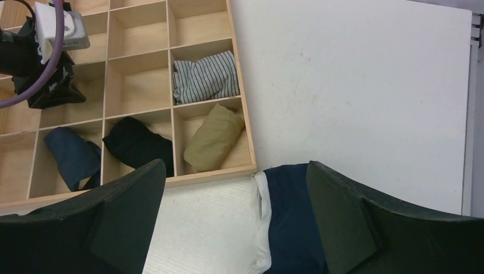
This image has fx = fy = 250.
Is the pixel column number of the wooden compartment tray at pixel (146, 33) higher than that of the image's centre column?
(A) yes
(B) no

(B) no

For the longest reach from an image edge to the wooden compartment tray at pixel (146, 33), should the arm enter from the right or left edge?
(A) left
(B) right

(B) right

